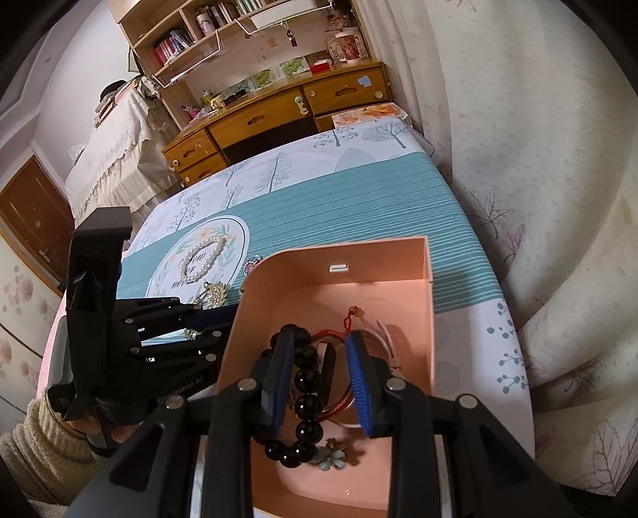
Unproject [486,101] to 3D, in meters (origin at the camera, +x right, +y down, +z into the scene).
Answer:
(0.211, -0.221, 0.195)

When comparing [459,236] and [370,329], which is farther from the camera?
[459,236]

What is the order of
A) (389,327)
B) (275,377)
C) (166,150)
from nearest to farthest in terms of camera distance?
(275,377), (389,327), (166,150)

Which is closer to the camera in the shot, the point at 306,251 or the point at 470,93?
the point at 306,251

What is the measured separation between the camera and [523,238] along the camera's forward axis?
17.8 centimetres

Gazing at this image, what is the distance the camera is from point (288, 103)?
33.24 inches

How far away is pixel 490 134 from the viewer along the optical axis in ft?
0.757

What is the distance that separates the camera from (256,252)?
0.892 ft

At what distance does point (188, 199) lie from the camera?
47.4 centimetres

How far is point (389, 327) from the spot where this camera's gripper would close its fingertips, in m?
0.063

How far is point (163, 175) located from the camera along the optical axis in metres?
1.139

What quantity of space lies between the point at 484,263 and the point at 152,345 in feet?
0.834

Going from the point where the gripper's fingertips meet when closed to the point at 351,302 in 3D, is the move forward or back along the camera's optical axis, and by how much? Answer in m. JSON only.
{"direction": "forward", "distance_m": 0.062}

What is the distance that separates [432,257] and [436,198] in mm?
81

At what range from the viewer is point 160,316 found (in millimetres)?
163

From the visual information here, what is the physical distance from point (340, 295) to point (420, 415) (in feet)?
0.458

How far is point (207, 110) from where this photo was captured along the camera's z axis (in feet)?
3.733

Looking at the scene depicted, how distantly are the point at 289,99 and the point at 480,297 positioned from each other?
1.041 metres

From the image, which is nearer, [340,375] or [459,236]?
[340,375]

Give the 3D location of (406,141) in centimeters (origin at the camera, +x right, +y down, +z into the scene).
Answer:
(13.0, -20.2, 31.4)

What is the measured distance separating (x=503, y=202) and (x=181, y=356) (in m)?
0.441

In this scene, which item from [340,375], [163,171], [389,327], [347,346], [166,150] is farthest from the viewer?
[163,171]

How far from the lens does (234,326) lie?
0.158 meters

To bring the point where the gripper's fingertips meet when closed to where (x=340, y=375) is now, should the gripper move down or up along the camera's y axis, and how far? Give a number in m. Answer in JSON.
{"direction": "down", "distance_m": 0.028}

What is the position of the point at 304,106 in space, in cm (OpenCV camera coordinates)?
(-6.5, -71.0, 85.0)

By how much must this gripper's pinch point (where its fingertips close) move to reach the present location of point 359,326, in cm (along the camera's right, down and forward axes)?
(2.8, 0.2, 4.5)

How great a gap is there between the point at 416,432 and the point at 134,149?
1645 millimetres
